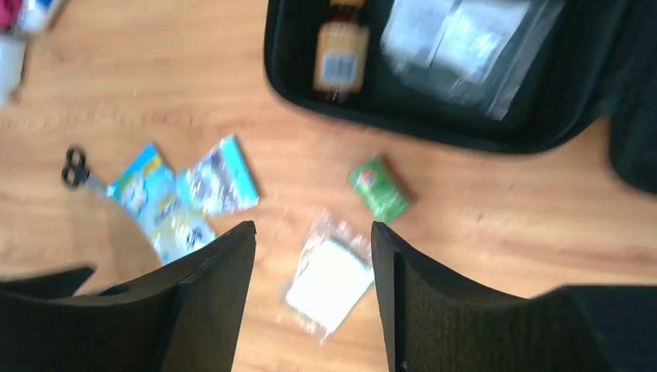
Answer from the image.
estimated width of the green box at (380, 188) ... 3.8 centimeters
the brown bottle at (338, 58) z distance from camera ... 27.6 centimeters
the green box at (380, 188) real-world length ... 5.9 centimeters
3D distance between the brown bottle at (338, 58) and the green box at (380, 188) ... 12.1 centimeters
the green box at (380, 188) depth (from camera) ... 31.2 centimeters
